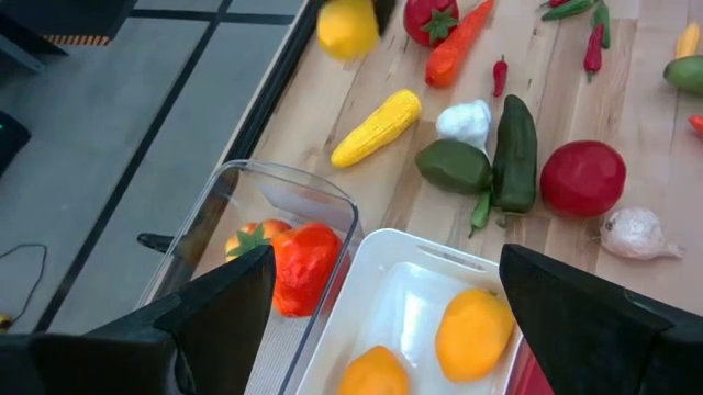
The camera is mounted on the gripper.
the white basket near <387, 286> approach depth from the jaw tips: 8.0 in
